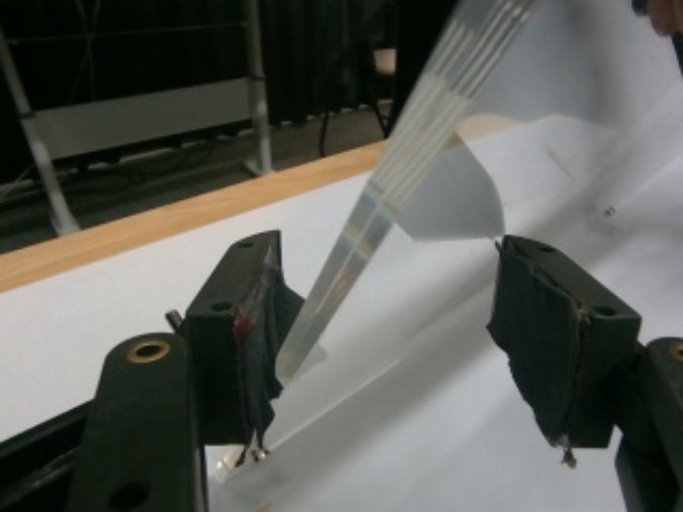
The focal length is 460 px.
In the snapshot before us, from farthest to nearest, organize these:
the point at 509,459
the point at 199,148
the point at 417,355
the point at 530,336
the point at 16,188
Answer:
the point at 199,148 > the point at 16,188 > the point at 417,355 > the point at 509,459 > the point at 530,336

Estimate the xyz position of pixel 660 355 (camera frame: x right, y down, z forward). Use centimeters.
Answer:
(4.7, 1.5, 6.7)

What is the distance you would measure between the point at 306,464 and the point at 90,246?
0.263 m

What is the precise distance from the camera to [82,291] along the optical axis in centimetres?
27.9

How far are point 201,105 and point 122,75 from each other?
31.7 cm

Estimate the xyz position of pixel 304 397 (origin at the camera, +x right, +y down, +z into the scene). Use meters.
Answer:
(-0.017, 0.065, 0.213)

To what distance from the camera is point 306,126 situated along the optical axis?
98.84 inches

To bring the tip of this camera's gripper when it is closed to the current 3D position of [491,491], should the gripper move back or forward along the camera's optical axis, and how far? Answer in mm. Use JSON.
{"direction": "forward", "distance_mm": 64}

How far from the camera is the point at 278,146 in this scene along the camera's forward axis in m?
2.288

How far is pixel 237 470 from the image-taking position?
185 millimetres

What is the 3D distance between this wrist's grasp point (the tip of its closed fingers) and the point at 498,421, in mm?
126

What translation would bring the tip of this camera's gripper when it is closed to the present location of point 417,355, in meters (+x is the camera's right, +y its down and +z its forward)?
(0.028, 0.043, 0.124)

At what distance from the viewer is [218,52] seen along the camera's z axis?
1.885 meters

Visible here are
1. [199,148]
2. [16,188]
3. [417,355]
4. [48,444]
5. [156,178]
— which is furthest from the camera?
[199,148]

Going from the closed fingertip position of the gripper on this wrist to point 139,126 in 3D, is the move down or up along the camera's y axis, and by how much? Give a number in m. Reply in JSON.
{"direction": "up", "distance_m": 0.467}

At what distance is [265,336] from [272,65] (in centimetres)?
230.9

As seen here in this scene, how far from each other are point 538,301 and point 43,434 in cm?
8.1

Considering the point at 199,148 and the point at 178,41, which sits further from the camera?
the point at 199,148

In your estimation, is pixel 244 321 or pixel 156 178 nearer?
pixel 244 321

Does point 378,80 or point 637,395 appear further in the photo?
point 378,80

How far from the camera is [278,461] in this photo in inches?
7.39

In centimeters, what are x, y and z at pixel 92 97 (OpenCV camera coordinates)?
(-91.5, -58.6, 171.0)

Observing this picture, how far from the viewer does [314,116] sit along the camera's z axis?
241.5 centimetres

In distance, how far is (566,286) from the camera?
79 mm

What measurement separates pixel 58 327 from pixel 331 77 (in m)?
2.281

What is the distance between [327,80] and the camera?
2.326 meters

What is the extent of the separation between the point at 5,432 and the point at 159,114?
1.664 meters
